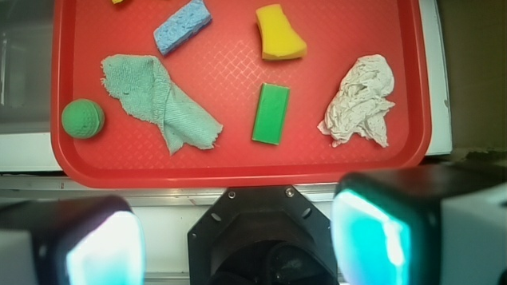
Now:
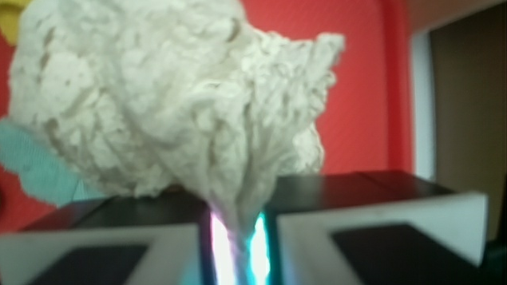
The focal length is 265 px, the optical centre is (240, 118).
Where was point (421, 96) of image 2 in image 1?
[431, 29]
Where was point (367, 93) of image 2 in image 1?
[385, 27]
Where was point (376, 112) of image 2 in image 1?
[393, 42]
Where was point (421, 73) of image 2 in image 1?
[429, 10]
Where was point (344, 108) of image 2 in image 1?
[366, 40]
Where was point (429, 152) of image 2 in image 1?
[442, 75]
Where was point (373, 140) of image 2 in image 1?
[392, 65]
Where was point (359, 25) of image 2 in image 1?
out of view
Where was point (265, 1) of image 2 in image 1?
out of view
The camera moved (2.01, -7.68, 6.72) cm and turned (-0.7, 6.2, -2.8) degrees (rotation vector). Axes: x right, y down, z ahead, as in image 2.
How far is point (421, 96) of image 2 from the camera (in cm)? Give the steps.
Same point in image 1: (431, 29)
Lens distortion: too large to triangulate
Depth ≈ 24.7 cm
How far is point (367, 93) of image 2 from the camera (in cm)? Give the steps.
Same point in image 1: (385, 27)
Lens distortion: small
Corrected for the turn = (385, 27) rotated by (0.7, -6.2, 2.8) degrees = (354, 34)
Disparity in y = 34 - 93 = -59 px
Pixels from centre = 34 - 118 = -84 px
Depth = (focal length × move down - pixels from centre × move ahead) / disparity = (265 × (-7.68) - (-84) × 6.72) / (-59) = (-2035.2 - (-564.48)) / (-59) = -1470.72 / (-59) = 24.9 cm
